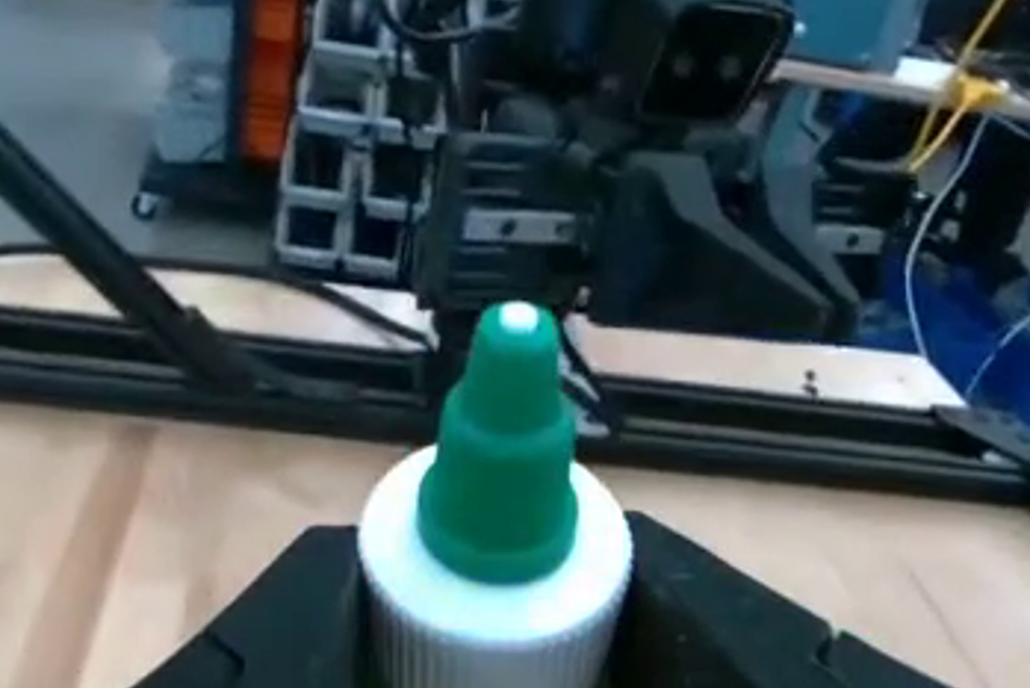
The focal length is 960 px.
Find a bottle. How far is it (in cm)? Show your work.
Position in the image: (494, 530)
Edges: (370, 605), (615, 614)
Size in the image = √((615 - 370)² + (614 - 605)²) = 245 px
Actual size ≈ 2.3 cm
Depth = focal length × actual size / size in the image = 960 × 2.3 / 245 = 9.0 cm
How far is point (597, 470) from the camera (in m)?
0.56
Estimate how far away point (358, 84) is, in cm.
205.6
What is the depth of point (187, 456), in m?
0.52
